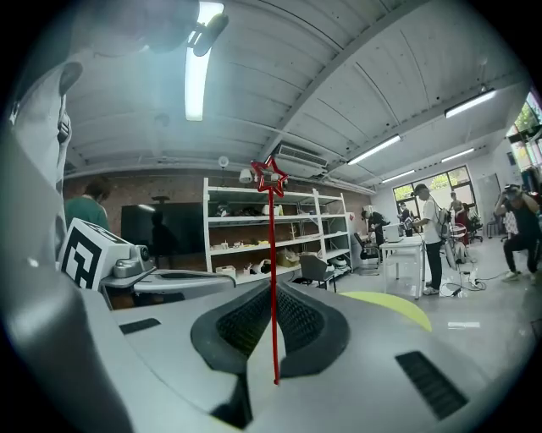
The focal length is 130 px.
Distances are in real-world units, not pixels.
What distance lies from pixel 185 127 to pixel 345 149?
11.201 ft

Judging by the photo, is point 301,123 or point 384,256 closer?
point 384,256

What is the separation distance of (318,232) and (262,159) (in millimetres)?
2329

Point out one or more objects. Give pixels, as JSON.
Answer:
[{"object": "thin red star-topped stick", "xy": [273, 237]}]

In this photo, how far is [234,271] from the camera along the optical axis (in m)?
1.671

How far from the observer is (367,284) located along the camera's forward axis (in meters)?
2.094

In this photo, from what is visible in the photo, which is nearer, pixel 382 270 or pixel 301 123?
pixel 301 123

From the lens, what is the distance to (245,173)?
2023mm

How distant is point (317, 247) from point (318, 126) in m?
2.821

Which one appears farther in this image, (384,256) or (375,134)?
(375,134)

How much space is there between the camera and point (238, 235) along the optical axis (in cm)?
244.0

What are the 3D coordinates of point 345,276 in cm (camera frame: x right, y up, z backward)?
(179.5, -149.9, -278.0)

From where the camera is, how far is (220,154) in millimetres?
2496

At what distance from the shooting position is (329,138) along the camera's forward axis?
2328mm

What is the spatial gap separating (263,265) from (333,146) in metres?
2.980

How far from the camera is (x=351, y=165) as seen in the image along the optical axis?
3511 millimetres

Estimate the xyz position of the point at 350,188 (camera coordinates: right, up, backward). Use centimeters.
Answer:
(293.6, 110.9, -439.2)

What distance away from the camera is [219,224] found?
2217mm
